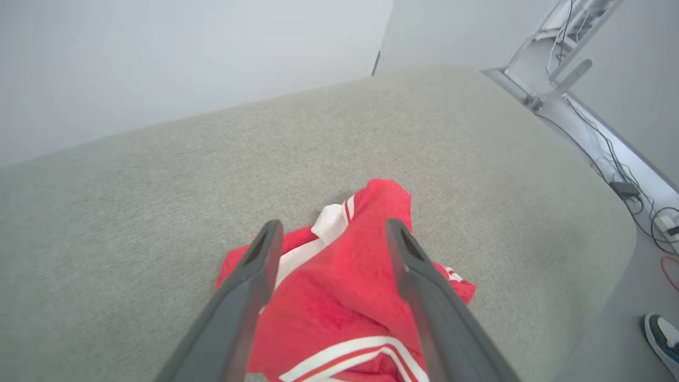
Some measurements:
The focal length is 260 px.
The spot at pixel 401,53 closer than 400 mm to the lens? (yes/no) no
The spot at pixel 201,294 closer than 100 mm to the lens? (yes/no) no
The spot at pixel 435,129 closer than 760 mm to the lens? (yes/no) yes
